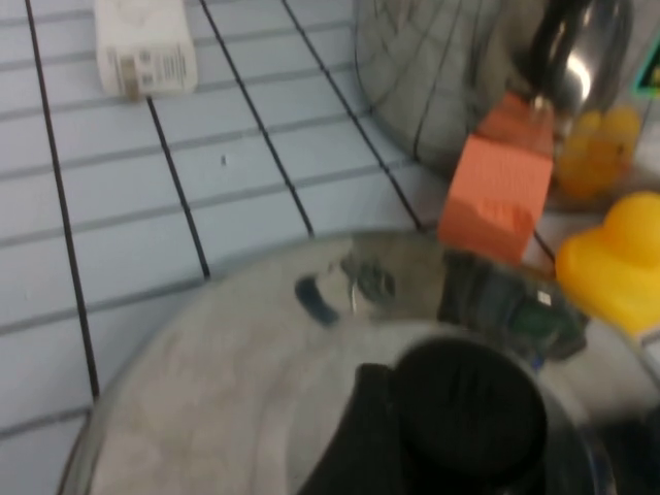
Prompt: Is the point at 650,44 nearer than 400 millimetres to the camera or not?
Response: yes

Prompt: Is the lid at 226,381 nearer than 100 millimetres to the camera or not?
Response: no

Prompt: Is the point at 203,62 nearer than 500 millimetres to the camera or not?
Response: yes

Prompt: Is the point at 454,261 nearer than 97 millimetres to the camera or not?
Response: no

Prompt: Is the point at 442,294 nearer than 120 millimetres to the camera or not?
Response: no

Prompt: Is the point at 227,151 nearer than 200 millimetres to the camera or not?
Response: no

